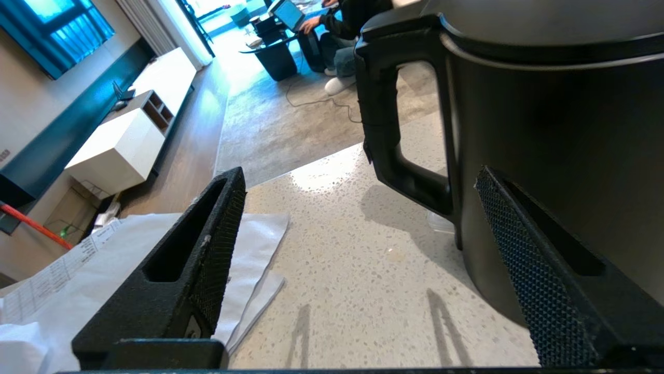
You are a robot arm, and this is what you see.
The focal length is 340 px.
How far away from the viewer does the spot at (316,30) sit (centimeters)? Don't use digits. Two hundred fifty-four centimetres
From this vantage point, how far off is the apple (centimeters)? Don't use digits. Not in view
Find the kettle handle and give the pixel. (382,114)
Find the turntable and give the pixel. Not found
